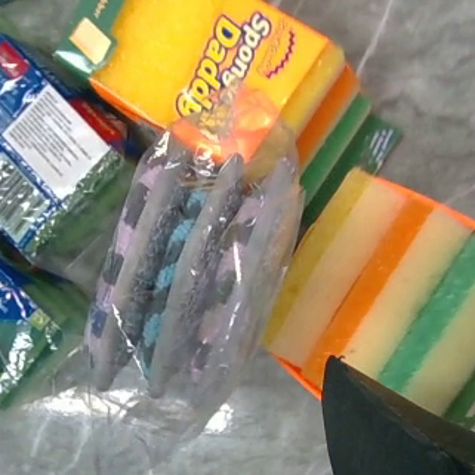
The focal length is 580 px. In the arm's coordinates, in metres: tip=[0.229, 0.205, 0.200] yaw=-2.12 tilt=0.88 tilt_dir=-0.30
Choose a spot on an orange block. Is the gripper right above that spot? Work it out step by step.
Orange block: at (416, 212)
Spot straight below the gripper: (189, 360)
Gap right in the picture ~ 0.069 m
Gap up in the picture ~ 0.047 m
Picture right, in the arm's axes = (cos(yaw), sin(yaw)) = (cos(-2.12), sin(-2.12)) = (-0.522, -0.853)
Picture up, in the arm's axes = (-sin(yaw), cos(yaw)) = (0.853, -0.522)
Move = gap right * picture right + gap up * picture up = 0.069 * (-0.522, -0.853) + 0.047 * (0.853, -0.522) = (0.004, -0.083) m
New position = tip + move = (0.229, 0.205) + (0.004, -0.083) = (0.233, 0.122) m
Length of the move = sqrt(0.004**2 + (-0.083)**2) = 0.083 m
Lined up (within 0.02 m)? 0.083 >= 0.02, so no
